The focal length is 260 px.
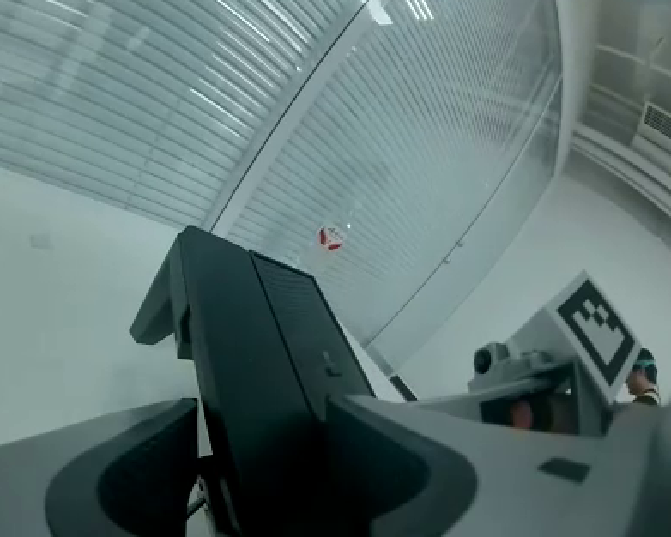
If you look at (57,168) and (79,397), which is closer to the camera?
(79,397)

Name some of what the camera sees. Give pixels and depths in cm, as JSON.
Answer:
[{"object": "telephone", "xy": [272, 402], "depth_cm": 8.8}]

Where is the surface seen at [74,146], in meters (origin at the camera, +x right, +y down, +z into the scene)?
(-0.366, -0.192, 0.235)

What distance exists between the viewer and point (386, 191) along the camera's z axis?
2.422 ft

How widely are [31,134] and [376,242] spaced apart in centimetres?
86.8

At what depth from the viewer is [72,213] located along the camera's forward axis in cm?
21.9

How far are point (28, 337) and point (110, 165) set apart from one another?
1.042 feet

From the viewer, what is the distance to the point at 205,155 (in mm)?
391

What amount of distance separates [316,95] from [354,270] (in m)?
0.54

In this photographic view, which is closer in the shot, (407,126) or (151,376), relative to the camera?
(151,376)

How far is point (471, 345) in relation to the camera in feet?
6.47

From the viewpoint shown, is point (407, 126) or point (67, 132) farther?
point (407, 126)

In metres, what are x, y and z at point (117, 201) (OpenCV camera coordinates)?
(-0.352, -0.119, 0.322)

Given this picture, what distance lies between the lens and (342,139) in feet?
1.80

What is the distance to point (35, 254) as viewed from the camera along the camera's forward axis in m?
0.14

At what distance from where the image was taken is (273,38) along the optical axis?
1.140ft

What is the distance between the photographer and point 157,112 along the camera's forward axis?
29.9 cm

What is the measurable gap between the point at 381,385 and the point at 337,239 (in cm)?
29.2
